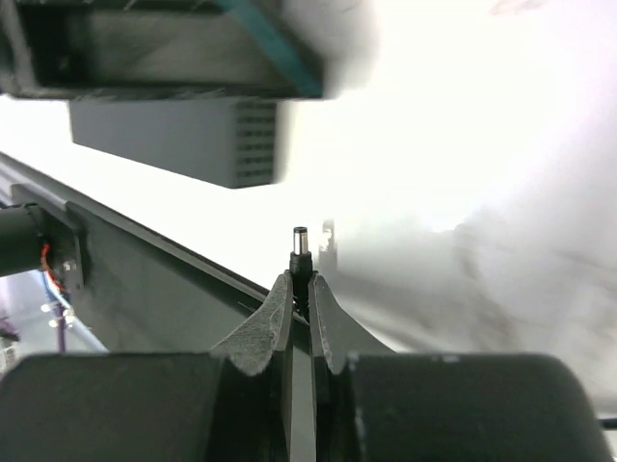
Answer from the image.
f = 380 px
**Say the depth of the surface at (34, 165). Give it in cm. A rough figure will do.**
39 centimeters

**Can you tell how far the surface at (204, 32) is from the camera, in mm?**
105 millimeters

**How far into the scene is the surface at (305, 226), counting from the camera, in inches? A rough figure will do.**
6 inches

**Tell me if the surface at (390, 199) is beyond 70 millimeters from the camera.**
yes

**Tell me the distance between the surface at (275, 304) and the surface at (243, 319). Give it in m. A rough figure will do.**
0.09 meters

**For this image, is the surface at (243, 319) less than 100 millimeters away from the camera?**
no

